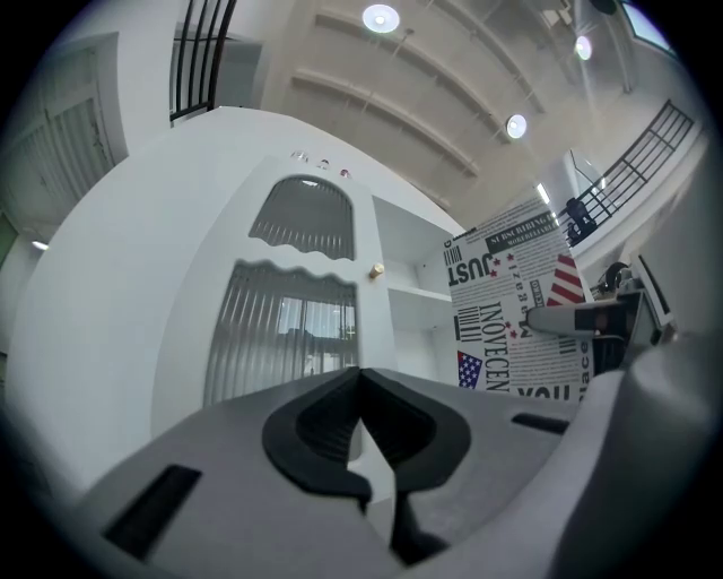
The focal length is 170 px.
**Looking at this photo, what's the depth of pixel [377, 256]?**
About 32.5 centimeters

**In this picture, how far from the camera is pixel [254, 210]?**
About 25.2 centimeters

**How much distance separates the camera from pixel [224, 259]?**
About 19.4 centimeters

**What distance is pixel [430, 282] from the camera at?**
About 70.8 centimeters

